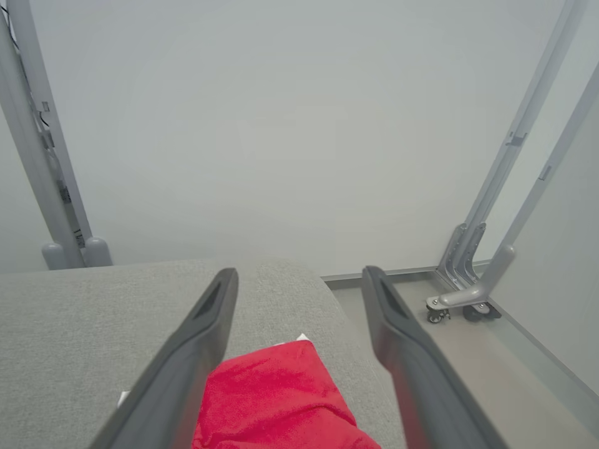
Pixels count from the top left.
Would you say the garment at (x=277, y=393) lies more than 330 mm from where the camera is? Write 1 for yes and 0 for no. 0
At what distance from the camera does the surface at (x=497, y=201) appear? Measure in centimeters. About 88 cm from the camera.
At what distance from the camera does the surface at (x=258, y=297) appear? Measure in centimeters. Roughly 36 cm.
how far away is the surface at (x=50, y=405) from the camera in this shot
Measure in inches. 8 in, roughly.
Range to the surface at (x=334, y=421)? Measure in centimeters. Maybe 20 cm.
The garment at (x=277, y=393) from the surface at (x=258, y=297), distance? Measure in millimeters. The distance is about 152 mm.
